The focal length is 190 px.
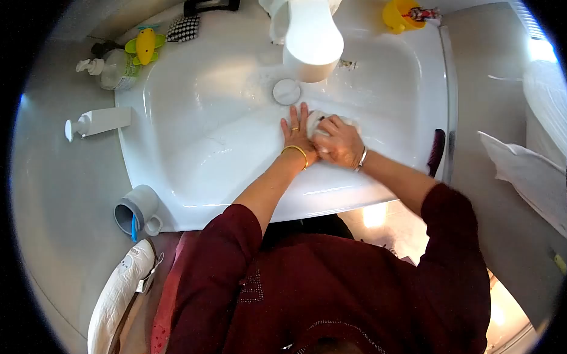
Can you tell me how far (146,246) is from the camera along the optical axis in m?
0.283

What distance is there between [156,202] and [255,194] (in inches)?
10.13

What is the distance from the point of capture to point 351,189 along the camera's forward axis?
1.252ft

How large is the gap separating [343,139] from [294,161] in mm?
108

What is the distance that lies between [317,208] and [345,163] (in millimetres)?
112

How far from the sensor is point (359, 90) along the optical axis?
421 millimetres

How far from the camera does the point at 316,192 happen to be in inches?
15.40

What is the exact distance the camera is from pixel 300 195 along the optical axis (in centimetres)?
39.4

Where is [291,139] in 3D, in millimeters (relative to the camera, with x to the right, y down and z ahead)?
(18, -88, 433)

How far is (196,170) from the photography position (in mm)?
437

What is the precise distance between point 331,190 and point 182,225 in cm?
35.8

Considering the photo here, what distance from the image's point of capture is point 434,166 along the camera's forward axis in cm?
37.1

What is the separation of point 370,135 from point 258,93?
0.307 metres

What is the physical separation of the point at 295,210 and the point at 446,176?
1.386ft

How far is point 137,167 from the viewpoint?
33.5 centimetres

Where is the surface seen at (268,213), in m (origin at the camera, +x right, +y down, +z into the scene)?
(-0.026, 0.061, 0.311)

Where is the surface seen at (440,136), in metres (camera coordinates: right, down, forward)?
(0.394, -0.104, 0.343)

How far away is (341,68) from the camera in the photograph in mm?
412
